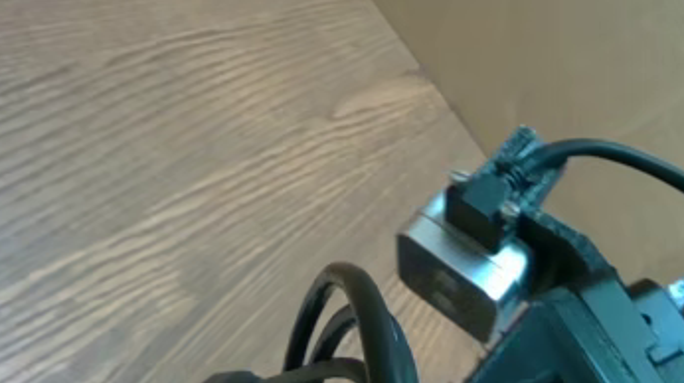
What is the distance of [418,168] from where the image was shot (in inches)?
29.47

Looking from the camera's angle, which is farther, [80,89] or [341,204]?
[341,204]

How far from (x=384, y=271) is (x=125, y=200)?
25.2 cm

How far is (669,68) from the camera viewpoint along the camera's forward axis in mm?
736

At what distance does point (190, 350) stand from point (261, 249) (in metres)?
0.112

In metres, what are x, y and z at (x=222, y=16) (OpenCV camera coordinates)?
(-0.113, -0.167, 0.638)

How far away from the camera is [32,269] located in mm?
391

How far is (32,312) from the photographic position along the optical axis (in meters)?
0.378

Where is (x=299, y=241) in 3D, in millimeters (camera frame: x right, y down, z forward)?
(-35, 43, 552)

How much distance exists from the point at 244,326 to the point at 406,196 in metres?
0.284

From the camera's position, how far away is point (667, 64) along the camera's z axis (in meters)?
0.736

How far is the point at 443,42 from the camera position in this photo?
86.2 centimetres

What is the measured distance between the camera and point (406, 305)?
604mm

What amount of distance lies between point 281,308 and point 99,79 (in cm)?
21.7

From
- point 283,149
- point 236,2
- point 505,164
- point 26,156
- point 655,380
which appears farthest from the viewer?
point 236,2

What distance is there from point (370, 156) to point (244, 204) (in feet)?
0.653

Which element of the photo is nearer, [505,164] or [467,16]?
[505,164]

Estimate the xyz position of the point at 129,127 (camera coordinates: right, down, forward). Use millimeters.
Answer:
(-154, -47, 493)

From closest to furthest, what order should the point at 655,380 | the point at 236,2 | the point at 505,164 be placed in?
1. the point at 655,380
2. the point at 505,164
3. the point at 236,2

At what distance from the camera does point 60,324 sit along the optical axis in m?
0.385

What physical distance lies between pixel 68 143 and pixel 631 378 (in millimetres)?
416

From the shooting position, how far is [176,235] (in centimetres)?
47.1

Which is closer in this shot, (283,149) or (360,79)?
(283,149)
